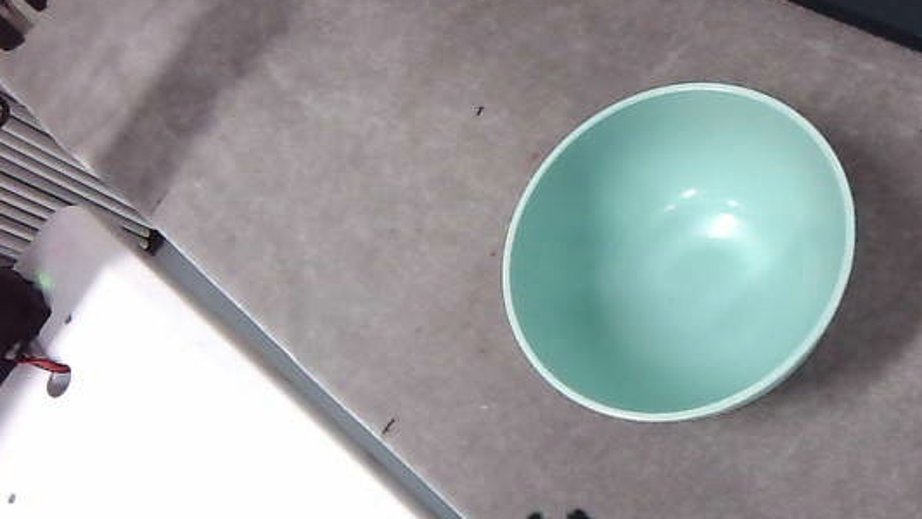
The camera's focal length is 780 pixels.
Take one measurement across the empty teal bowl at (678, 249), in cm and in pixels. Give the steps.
Actual size ≈ 11.8 cm
Opposite edges: (502, 253), (853, 253)
Apparent size = 853 - 502 = 351 px
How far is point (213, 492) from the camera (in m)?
0.375
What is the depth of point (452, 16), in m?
0.400
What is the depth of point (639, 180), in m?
0.303
